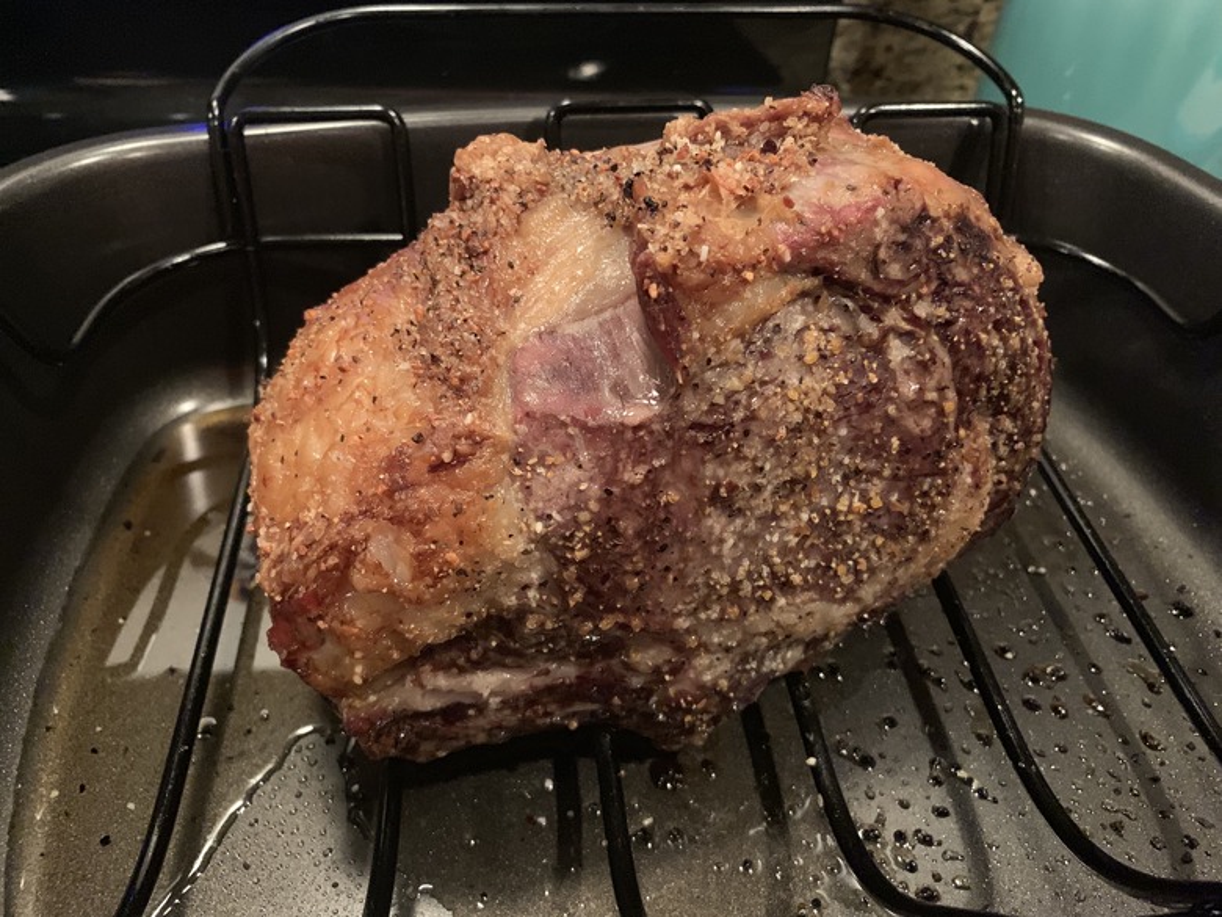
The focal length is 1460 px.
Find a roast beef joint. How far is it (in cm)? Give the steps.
Pixel: (644, 427)
Edge pixels: (268, 596), (1026, 257)
Span in the image = √((1026 - 268)² + (596 - 257)²) = 830 px
Actual span ≈ 20.0 cm
Depth = focal length · actual span / span in the image = 1460 · 20.0 / 830 = 35.2 cm
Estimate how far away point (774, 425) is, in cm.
35.0
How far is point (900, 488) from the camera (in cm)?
36.6
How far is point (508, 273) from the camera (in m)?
0.352
